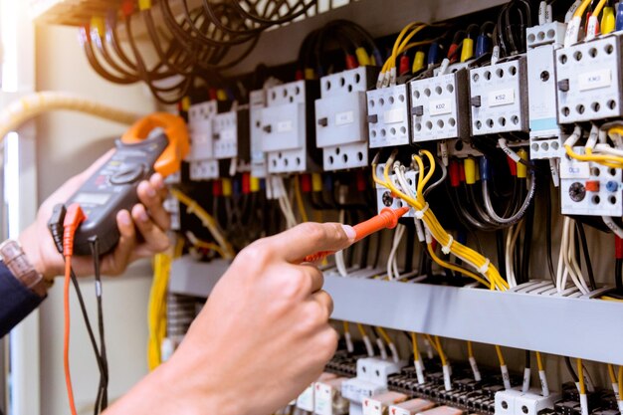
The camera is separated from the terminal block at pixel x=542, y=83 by 75.5 centimeters.
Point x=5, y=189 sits 108.4 centimeters from the camera.
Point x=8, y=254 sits 98.5 centimeters from the camera.
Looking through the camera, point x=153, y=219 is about 100.2 centimeters away.
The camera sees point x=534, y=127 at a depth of 75.7 centimeters.
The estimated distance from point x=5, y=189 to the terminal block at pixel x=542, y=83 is 62.6 centimeters.
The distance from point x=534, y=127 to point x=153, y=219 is 42.6 centimeters.
